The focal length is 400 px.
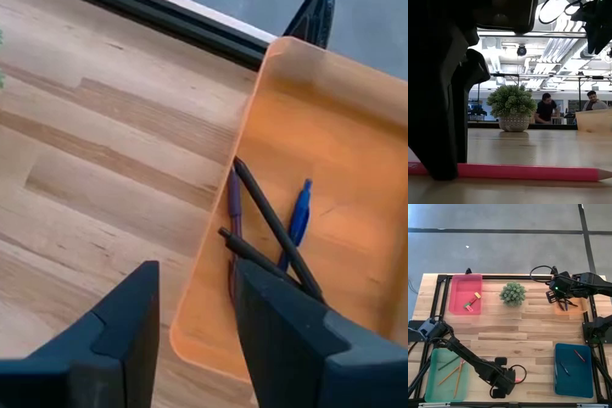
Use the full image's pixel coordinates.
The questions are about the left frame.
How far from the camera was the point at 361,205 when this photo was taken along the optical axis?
0.374 metres

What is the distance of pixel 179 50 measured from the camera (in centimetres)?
37.3

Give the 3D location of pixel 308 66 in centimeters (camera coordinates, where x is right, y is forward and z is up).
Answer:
(8.7, 34.5, 11.6)

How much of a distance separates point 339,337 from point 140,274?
0.045 metres

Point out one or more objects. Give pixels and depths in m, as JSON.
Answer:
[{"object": "orange bin", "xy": [401, 208], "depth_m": 0.381}]

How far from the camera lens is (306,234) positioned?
0.361 metres

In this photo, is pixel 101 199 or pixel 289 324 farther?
pixel 101 199

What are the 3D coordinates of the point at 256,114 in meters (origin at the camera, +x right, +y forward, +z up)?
(0.047, 0.373, 0.082)

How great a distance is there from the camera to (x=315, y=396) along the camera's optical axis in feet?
0.210

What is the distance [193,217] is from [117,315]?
276mm

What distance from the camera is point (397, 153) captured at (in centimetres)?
38.8

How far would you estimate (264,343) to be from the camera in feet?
0.276

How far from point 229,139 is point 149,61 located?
0.343 ft

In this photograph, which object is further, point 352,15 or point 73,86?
point 352,15

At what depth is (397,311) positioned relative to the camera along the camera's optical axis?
0.355 metres

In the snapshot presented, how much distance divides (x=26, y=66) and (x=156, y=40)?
4.81 inches

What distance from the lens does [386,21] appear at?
4.852ft
